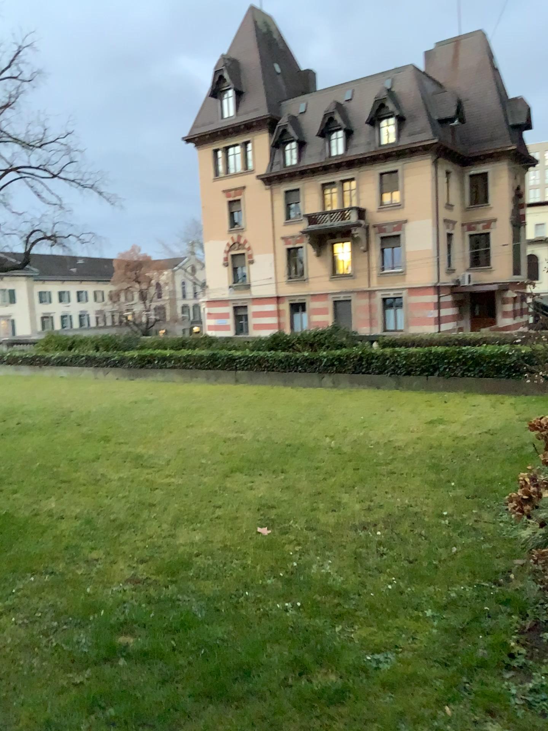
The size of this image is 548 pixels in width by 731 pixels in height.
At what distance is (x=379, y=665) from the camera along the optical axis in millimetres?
2504

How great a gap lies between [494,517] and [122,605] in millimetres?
2424

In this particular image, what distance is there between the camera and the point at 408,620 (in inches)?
112

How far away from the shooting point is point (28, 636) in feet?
9.69

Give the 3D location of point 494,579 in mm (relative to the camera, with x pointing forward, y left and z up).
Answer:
(3166, -1151, -1157)

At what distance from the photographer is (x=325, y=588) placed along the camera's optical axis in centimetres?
324

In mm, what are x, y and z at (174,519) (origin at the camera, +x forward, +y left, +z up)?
(4445, 722, -1186)

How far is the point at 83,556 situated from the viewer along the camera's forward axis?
3889 millimetres

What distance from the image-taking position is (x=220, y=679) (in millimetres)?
2502

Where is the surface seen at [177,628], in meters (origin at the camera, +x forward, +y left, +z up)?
(2.93, 0.46, -1.30)

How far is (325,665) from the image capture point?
2539 millimetres

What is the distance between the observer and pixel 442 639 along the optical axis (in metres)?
2.65

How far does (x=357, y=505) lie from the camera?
4488 mm

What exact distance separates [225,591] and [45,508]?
2.23 meters
